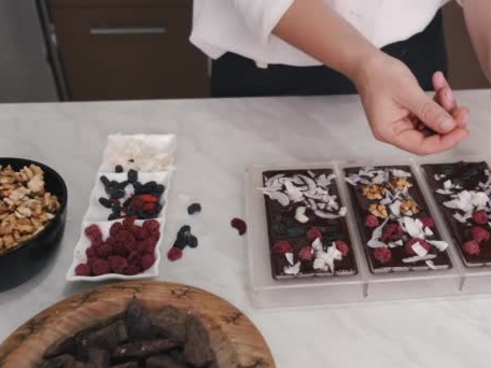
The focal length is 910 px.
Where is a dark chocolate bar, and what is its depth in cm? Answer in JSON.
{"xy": [480, 215], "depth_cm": 82.8}
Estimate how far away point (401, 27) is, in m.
0.958
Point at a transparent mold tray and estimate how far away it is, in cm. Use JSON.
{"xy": [394, 281], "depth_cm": 77.4}
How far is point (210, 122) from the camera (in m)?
0.981
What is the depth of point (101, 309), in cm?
71.0
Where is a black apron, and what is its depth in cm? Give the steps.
Position in the image: (325, 78)
Opposite edges: (211, 86), (446, 54)
Size in pixels = sqrt((446 - 211)**2 + (86 - 54)**2) = 237 px
True size ~ 27.2 cm
Distance = focal length * true size / size in pixels = 910 * 27.2 / 237 = 104.4 cm
